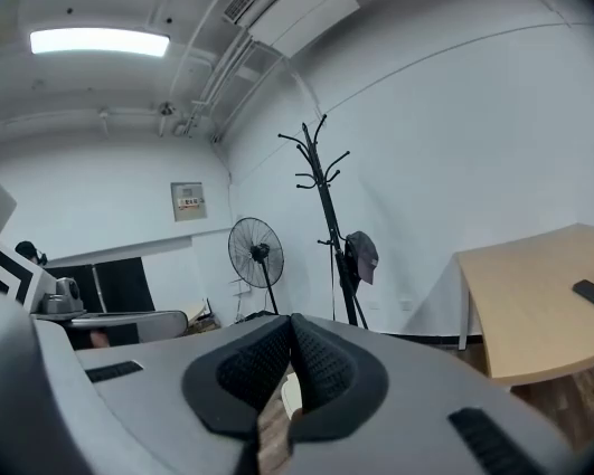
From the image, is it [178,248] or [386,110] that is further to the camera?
[178,248]

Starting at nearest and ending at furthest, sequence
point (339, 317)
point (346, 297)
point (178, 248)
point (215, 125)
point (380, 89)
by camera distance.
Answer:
point (346, 297), point (380, 89), point (339, 317), point (178, 248), point (215, 125)

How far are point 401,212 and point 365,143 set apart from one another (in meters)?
0.670

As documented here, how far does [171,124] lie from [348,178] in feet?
9.529

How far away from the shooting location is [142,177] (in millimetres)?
1853

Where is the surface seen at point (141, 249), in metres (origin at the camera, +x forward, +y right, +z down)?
(1.845, -2.157, 0.195)

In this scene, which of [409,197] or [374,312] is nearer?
[409,197]

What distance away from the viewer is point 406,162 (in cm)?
114.2

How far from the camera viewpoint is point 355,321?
980 millimetres

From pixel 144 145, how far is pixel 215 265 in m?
2.268

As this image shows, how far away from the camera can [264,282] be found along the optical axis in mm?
2041

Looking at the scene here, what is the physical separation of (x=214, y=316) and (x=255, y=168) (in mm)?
2387

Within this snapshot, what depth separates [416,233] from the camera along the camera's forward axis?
3.894ft

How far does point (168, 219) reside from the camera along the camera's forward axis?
2.093 m

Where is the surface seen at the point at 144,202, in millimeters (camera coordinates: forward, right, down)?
(1864, -2147, -475)

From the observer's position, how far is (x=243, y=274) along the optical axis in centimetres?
205.1

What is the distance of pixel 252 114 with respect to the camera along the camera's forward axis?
2.221 metres

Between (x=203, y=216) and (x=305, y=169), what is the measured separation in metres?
1.806

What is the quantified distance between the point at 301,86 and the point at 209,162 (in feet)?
6.710

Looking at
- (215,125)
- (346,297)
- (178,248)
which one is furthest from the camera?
(215,125)

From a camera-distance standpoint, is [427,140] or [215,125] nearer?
[427,140]

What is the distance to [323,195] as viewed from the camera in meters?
0.963

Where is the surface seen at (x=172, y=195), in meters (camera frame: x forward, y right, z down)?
(2.178, -1.890, -0.639)
